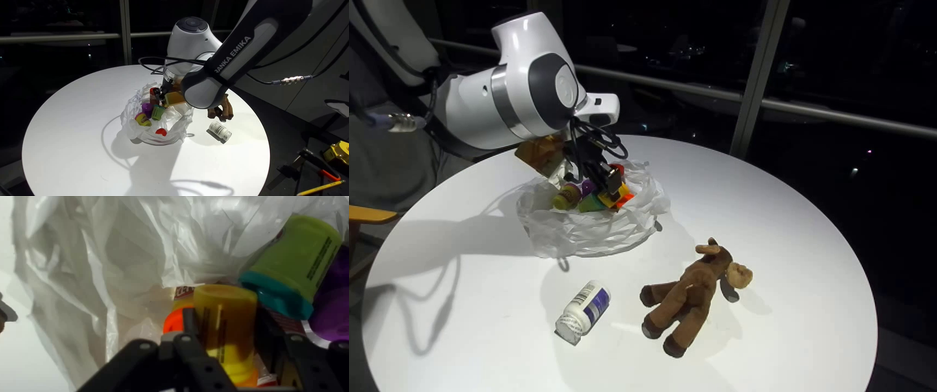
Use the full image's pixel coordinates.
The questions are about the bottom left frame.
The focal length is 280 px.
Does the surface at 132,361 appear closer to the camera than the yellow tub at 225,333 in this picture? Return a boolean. True
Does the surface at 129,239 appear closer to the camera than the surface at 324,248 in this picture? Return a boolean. False
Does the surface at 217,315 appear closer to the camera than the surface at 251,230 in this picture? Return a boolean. True
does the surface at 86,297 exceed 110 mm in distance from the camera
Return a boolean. True
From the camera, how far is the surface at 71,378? Estimated at 157 mm.
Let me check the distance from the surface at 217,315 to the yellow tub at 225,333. I'd say 11 mm.
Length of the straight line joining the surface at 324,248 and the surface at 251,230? Just about 48 mm.
